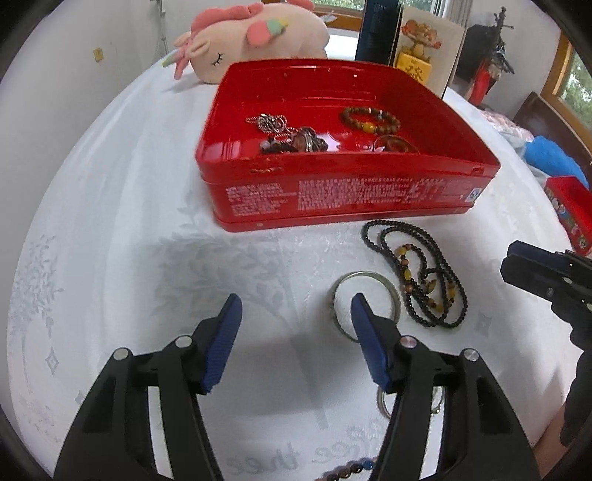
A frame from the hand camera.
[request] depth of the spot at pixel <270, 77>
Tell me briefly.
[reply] Close to 247mm.
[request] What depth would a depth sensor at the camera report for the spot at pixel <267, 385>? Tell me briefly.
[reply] It's roughly 115mm from the lens.
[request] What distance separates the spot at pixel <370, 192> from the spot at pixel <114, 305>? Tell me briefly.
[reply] Estimated: 213mm.
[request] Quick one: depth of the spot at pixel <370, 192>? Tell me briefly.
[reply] 147mm or so.
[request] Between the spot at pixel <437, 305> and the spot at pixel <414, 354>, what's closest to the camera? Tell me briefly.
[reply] Looks like the spot at pixel <414, 354>.
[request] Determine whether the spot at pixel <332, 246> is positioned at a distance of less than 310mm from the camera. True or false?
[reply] true
